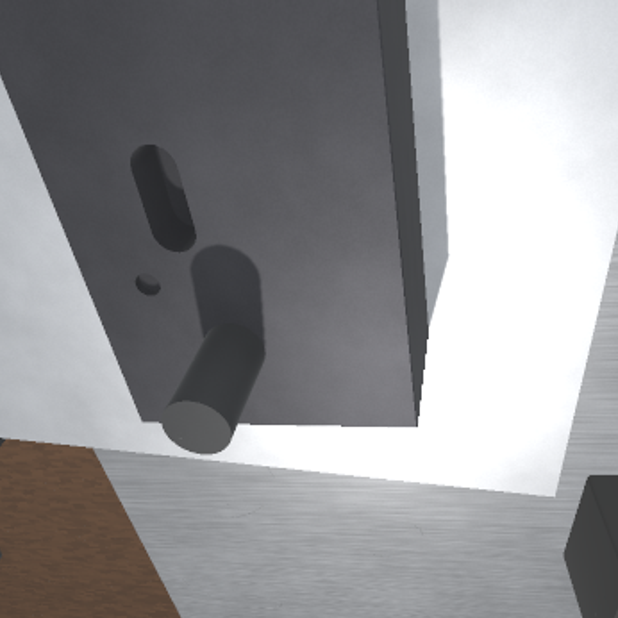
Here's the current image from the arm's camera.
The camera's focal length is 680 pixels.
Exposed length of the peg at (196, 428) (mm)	42
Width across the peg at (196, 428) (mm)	23
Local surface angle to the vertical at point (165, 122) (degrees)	90
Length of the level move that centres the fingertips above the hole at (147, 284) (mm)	90
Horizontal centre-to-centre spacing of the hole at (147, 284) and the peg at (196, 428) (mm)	38
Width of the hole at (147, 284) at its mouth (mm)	9
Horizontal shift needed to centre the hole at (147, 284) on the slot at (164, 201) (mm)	35
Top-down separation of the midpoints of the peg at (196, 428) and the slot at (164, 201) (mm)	60
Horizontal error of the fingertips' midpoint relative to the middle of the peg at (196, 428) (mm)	83
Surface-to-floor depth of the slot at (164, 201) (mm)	19
